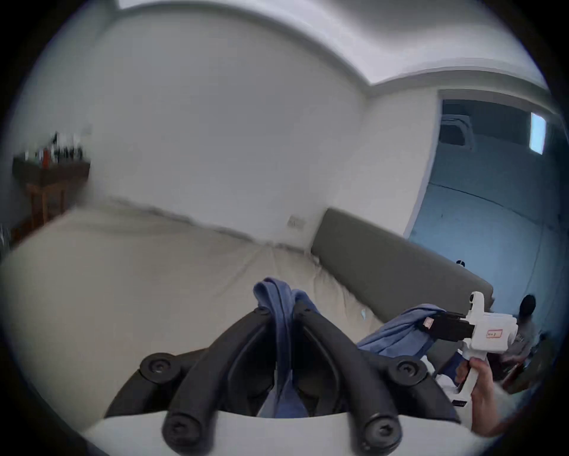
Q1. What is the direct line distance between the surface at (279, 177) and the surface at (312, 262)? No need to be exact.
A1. 80 centimetres

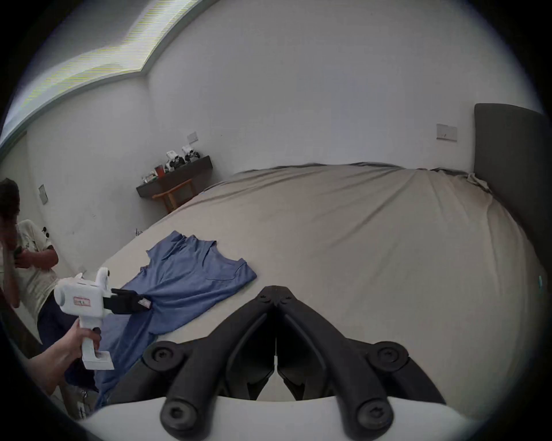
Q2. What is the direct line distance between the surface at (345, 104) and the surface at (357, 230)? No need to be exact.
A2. 86 centimetres

